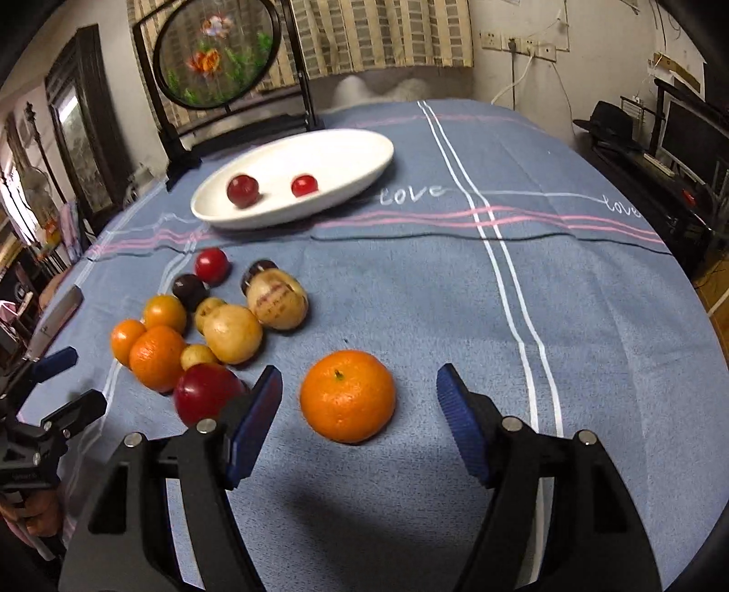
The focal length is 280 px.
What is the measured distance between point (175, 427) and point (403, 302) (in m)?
0.170

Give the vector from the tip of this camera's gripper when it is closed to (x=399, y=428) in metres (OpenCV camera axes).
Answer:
(0.018, 0.027, -0.005)

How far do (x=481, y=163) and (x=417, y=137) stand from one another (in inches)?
5.06

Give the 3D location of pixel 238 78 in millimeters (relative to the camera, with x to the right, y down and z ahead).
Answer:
(-242, -431, 385)

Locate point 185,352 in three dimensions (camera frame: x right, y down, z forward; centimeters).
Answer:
(-11.1, 3.5, 14.9)

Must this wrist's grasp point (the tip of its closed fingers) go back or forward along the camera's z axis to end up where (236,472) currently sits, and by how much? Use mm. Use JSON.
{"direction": "back", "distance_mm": 68}

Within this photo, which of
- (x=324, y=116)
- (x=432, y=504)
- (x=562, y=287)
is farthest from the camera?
(x=324, y=116)

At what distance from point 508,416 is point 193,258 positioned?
0.993 feet

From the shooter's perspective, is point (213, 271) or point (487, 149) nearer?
point (213, 271)

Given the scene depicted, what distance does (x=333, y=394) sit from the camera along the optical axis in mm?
111

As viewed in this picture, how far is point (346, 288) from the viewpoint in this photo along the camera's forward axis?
19.0 cm

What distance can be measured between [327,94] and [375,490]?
124.2 centimetres

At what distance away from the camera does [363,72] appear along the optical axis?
0.843 metres

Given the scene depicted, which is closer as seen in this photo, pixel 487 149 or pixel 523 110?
pixel 487 149

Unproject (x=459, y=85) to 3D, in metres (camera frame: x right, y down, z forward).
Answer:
(0.390, -0.840, 0.823)

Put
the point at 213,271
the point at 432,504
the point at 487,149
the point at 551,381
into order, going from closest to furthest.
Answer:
the point at 432,504
the point at 551,381
the point at 213,271
the point at 487,149

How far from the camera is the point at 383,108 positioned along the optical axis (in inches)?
20.44

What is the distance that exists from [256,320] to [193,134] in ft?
4.740

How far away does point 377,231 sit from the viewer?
224 millimetres

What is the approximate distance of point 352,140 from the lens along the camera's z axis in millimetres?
352

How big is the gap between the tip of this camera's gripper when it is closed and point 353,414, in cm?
2.5

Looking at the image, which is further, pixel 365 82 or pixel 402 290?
pixel 365 82

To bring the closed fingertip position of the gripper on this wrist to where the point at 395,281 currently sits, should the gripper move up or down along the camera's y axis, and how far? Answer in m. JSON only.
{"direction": "up", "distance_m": 0.047}

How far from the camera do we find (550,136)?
351 millimetres

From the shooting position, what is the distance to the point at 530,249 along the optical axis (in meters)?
0.182

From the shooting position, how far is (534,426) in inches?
4.18

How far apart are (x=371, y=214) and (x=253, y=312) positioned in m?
0.140
